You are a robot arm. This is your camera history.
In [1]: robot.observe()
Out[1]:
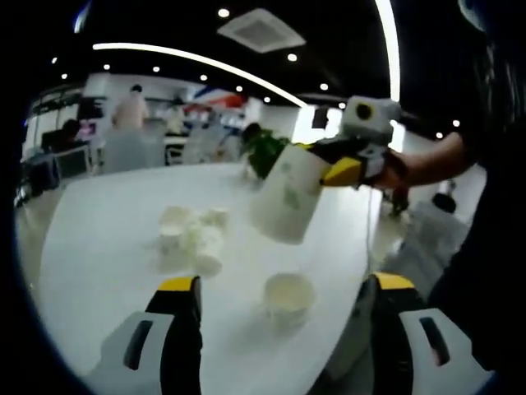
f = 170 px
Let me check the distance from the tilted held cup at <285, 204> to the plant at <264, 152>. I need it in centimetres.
About 70 centimeters
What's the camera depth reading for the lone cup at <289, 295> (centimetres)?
About 22 centimeters
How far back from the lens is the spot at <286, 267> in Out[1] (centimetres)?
About 39 centimeters
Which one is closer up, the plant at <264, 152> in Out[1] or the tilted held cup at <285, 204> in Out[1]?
The tilted held cup
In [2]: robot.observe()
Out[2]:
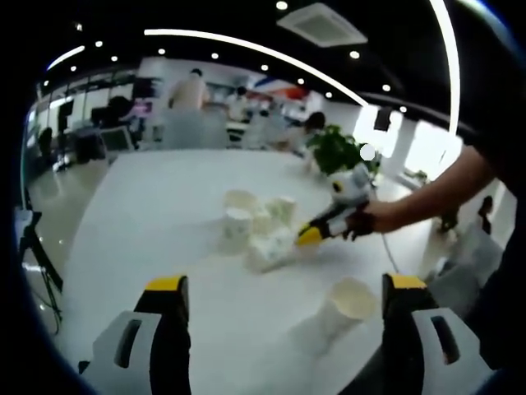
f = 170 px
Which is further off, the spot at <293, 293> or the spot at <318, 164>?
The spot at <318, 164>
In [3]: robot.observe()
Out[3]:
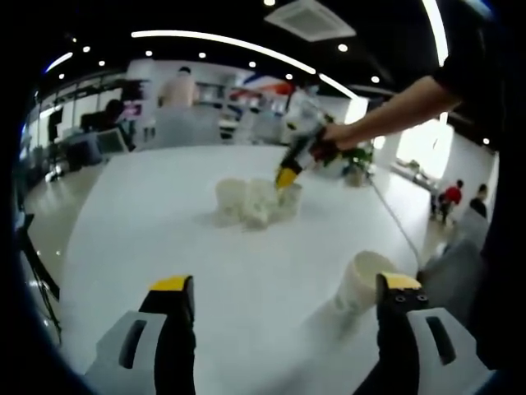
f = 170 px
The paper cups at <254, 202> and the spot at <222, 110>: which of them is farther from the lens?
The spot at <222, 110>
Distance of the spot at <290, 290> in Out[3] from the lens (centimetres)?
About 25 centimeters
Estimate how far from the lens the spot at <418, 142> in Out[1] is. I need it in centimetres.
About 368 centimeters
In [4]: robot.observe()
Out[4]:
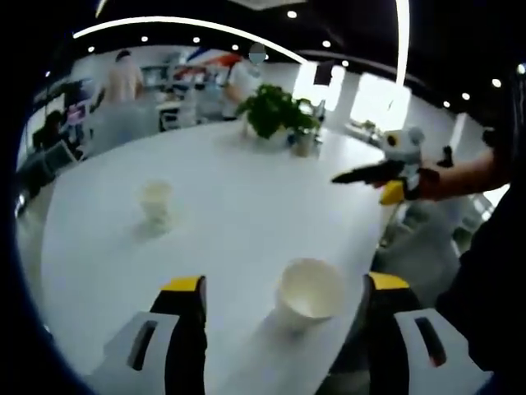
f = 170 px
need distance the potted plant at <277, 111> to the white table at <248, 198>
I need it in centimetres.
About 43 centimeters
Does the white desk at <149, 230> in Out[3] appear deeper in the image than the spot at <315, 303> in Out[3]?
Yes
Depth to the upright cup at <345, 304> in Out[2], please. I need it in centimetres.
About 18 centimeters
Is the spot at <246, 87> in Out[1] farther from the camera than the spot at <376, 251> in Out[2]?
Yes
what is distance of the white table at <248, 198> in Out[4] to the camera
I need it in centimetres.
About 46 centimeters
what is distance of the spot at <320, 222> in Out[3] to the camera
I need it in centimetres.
About 46 centimeters
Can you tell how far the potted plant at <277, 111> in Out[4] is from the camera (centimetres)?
About 66 centimeters
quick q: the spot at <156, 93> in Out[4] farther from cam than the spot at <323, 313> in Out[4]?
Yes
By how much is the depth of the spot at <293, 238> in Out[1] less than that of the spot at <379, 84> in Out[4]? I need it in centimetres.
342 centimeters
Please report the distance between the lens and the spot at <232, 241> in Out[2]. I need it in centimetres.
About 33 centimeters
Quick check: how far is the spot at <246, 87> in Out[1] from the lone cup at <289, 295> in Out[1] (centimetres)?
About 644 centimeters
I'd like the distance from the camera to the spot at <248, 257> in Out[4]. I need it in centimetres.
About 31 centimeters
